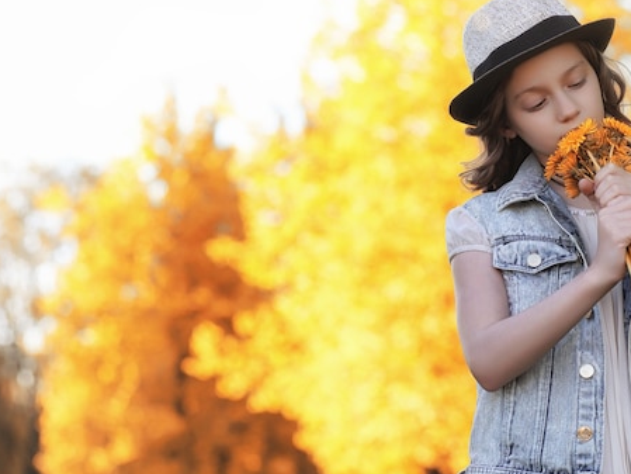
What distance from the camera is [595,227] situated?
2.22 meters

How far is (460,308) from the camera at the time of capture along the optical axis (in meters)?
2.11

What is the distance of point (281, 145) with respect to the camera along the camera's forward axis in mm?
10281

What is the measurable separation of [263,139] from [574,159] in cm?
936

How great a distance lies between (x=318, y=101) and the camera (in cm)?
1025

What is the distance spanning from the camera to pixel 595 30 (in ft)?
7.13

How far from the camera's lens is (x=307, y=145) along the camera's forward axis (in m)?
9.27

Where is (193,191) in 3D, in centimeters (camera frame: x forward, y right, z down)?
(1547, -179, -66)

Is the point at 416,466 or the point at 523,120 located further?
the point at 416,466

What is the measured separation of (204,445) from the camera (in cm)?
1583

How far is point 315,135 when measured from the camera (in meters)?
9.34

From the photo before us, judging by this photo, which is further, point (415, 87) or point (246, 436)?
point (246, 436)

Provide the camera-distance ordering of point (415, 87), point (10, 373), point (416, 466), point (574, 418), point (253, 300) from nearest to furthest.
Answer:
point (574, 418), point (415, 87), point (416, 466), point (253, 300), point (10, 373)

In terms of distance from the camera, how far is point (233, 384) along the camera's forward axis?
1151 cm

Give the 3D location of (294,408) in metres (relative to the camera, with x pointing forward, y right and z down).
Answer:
(10.39, -0.21, 1.68)

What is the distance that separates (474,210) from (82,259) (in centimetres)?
1330

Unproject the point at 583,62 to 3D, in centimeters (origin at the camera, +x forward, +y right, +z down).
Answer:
(215, 55, -36)

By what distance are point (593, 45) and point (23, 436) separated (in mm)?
27110

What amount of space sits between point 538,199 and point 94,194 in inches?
543

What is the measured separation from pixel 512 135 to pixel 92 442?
15760 mm

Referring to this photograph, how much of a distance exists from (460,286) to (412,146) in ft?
19.4

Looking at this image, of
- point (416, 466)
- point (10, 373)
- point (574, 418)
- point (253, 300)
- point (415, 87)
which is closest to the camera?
point (574, 418)

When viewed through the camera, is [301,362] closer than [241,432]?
Yes
